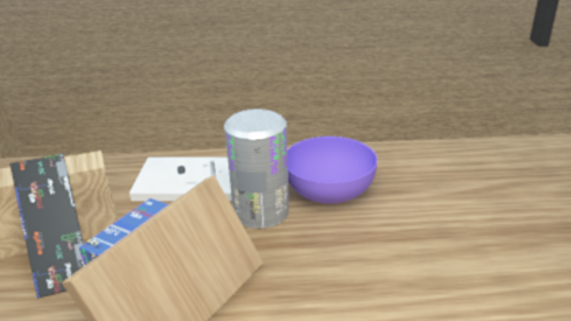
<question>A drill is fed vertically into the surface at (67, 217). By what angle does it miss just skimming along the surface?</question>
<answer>45°</answer>
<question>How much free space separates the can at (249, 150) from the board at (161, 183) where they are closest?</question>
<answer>0.015 m</answer>
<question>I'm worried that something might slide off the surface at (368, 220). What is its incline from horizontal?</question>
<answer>0°</answer>
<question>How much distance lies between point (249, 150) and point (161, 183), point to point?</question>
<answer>0.176 m</answer>
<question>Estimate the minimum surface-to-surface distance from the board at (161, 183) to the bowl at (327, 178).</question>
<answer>0.068 m</answer>
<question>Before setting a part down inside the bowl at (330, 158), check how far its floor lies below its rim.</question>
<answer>0.047 m</answer>
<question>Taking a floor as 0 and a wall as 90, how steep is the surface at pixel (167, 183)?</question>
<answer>0°</answer>
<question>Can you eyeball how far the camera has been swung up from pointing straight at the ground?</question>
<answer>61°</answer>
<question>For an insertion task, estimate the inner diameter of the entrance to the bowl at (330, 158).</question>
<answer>0.111 m</answer>
